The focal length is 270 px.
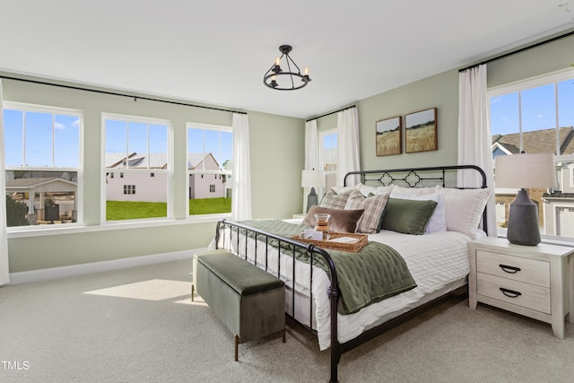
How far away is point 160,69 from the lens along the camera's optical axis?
3.27m

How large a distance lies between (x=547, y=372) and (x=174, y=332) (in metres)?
2.55

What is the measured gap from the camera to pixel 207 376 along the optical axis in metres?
1.68

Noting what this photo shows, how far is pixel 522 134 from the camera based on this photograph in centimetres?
280

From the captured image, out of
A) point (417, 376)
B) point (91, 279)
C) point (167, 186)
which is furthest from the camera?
point (167, 186)

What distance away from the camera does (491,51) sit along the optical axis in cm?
286

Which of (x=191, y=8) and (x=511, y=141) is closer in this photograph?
(x=191, y=8)

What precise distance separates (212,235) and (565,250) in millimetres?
4302

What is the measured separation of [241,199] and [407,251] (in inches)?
125

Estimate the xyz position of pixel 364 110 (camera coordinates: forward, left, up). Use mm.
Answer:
(4379, -1242, 1293)

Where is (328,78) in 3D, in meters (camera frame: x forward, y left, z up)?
(3.57, -0.54, 1.47)

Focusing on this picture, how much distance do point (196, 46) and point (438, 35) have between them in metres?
2.32

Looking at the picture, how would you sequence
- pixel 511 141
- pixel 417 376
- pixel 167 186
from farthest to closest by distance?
pixel 167 186 > pixel 511 141 > pixel 417 376

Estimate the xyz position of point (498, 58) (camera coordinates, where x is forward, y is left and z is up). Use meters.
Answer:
(2.88, -2.22, 1.40)

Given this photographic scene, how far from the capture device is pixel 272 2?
208 cm

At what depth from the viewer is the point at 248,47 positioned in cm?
275

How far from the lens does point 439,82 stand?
340 centimetres

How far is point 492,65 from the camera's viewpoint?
2947 mm

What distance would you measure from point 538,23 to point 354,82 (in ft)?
6.07

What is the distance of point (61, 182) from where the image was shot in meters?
3.69

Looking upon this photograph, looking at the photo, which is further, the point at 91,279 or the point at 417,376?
the point at 91,279

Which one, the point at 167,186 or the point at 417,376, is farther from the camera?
the point at 167,186

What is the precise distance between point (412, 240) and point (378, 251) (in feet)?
1.92
